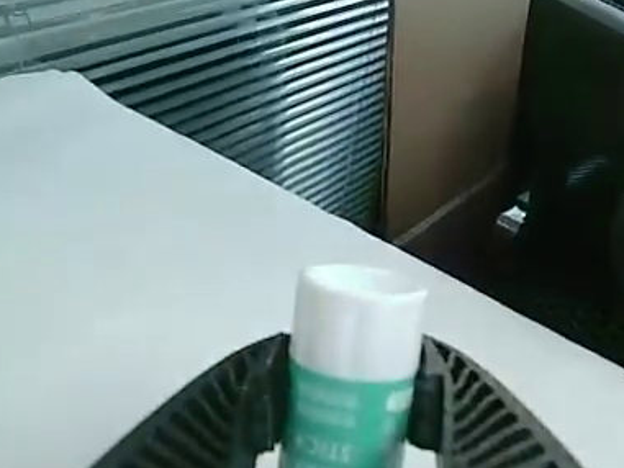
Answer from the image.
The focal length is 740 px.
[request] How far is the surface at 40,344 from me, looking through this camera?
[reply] 44.3cm
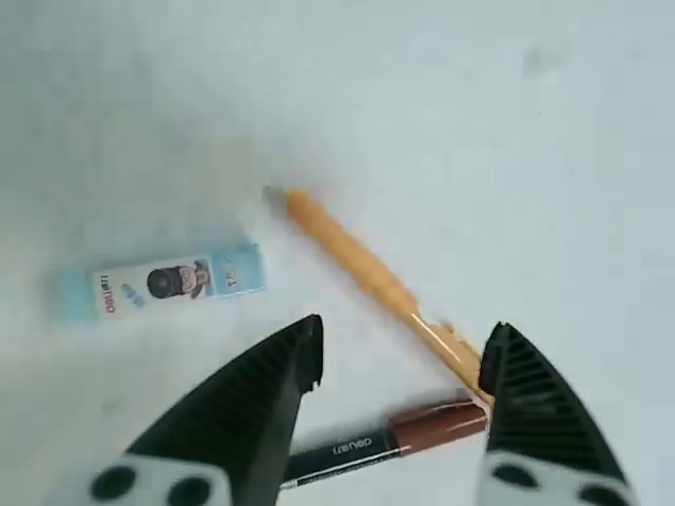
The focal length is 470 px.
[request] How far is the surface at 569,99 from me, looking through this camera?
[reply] 20.5cm
